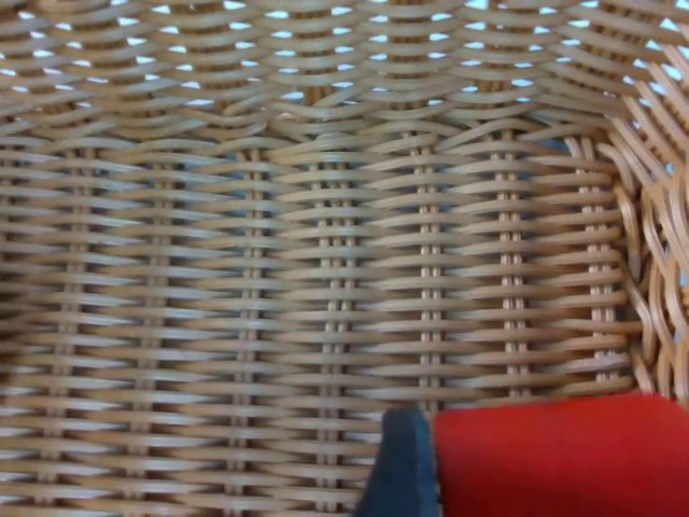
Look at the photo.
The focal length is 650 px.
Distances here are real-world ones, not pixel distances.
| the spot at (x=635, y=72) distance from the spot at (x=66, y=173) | 0.152 m |
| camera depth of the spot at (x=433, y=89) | 0.171 m |
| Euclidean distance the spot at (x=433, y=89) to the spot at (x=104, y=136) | 0.093 m |
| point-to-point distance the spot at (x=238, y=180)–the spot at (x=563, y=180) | 0.087 m |
